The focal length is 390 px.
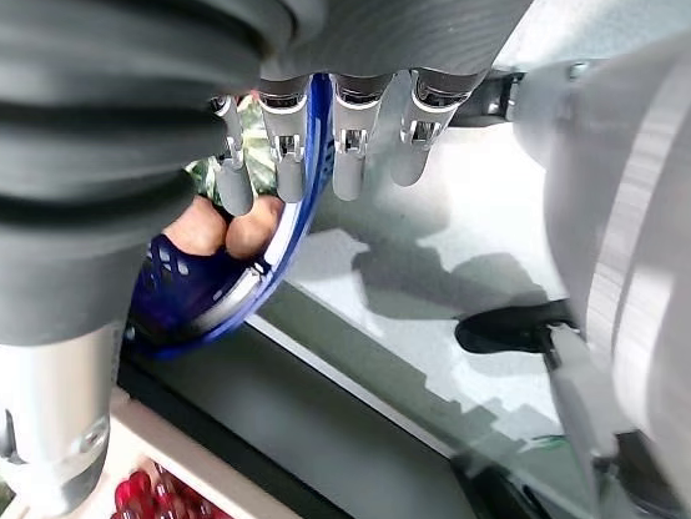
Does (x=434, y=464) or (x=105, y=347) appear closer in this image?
(x=105, y=347)

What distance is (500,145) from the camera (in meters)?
0.595

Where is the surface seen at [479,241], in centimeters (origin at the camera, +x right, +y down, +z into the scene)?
(20.4, -2.7, 63.8)

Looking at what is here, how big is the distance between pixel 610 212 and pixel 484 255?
48.1cm

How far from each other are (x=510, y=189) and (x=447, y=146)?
110mm

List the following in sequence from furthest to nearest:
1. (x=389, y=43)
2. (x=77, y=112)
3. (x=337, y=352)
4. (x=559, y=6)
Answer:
(x=337, y=352), (x=559, y=6), (x=389, y=43), (x=77, y=112)

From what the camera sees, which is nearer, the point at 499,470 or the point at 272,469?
the point at 272,469

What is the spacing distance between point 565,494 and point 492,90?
27.62 inches

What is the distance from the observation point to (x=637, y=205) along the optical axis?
6.29 inches

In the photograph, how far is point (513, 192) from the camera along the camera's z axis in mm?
610

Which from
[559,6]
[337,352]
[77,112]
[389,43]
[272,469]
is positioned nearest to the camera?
[77,112]

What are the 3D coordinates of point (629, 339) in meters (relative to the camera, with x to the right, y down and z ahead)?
(0.107, 0.031, 0.159)

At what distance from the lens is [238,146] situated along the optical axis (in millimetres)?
143

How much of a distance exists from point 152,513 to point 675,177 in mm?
421

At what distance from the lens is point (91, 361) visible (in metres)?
0.056

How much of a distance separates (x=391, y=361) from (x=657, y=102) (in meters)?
0.614

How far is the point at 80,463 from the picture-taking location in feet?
0.207

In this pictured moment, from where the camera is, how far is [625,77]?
0.632 feet

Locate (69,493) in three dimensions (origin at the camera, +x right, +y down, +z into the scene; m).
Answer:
(-0.050, 0.042, 0.065)

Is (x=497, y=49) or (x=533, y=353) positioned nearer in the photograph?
(x=497, y=49)

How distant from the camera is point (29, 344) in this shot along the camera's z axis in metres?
0.048

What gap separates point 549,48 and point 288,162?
0.532m

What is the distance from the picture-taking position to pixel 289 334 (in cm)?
74.4
